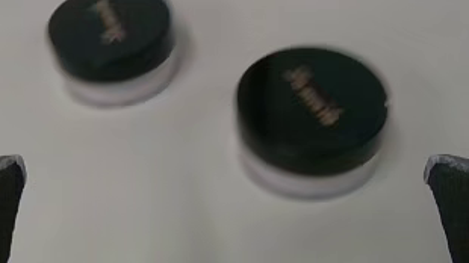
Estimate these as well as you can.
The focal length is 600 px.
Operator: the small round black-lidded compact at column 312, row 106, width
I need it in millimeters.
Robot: 48 mm
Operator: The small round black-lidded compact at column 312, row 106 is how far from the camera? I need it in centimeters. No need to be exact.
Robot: 20 cm
